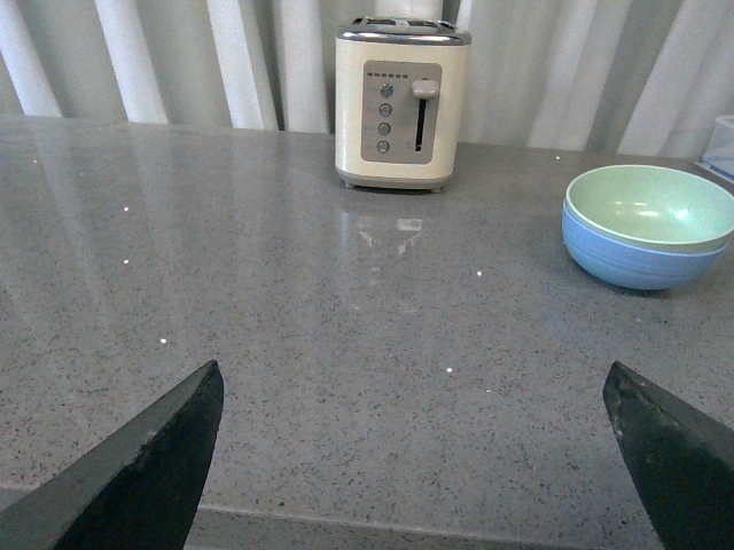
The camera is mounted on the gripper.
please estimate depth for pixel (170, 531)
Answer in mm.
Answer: ~79 mm
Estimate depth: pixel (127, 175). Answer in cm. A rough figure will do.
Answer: ~62 cm
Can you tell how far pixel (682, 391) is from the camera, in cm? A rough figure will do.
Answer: ~30 cm
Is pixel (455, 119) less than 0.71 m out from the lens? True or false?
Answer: true
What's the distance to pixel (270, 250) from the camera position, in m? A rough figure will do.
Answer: ~0.45 m
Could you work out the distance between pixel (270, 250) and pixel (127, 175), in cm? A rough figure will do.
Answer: ~30 cm
